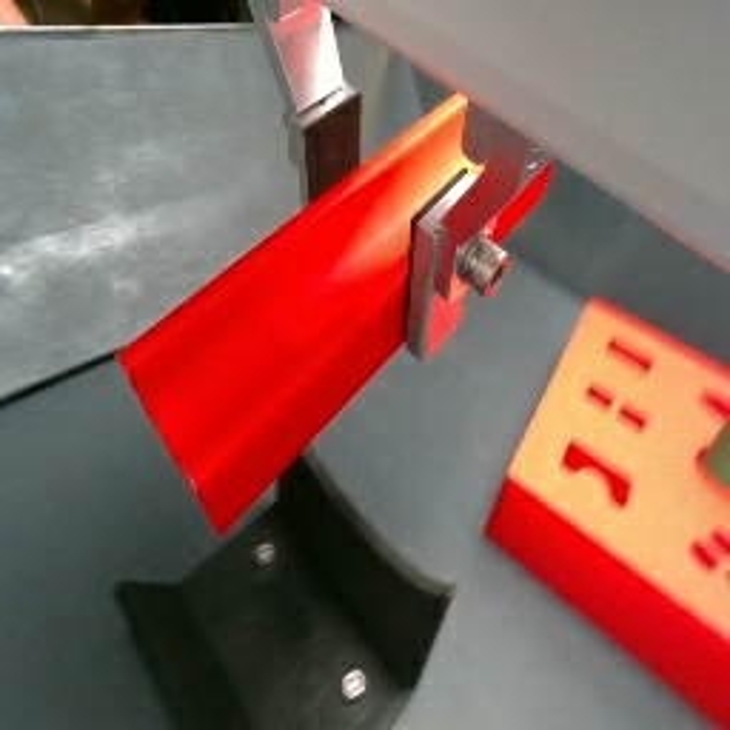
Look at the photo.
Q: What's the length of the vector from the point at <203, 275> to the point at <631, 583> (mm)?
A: about 369 mm
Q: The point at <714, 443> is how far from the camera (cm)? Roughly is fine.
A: about 30 cm
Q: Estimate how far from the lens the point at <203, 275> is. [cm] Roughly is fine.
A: about 41 cm
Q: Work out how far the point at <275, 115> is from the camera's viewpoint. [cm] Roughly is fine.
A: about 48 cm
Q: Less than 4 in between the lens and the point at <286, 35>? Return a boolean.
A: false
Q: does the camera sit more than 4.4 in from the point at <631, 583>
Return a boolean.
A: true
